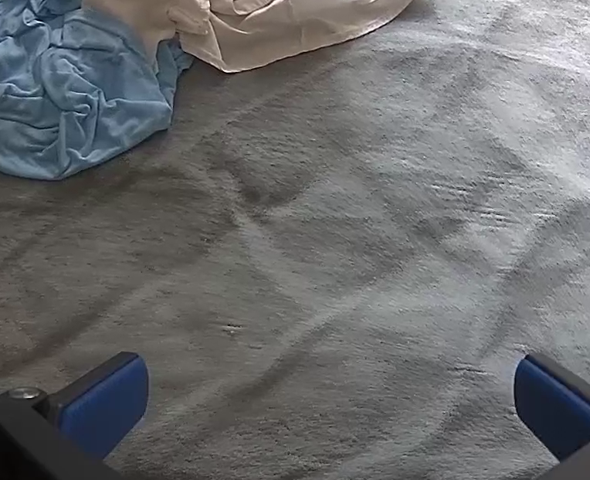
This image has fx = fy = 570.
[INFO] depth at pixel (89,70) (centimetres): 52.4
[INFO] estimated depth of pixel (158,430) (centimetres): 40.4
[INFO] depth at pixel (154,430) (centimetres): 40.5
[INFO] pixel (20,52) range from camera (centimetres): 53.0
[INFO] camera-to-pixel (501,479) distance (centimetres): 36.8
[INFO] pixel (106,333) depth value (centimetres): 44.0
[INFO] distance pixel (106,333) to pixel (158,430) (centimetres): 9.0
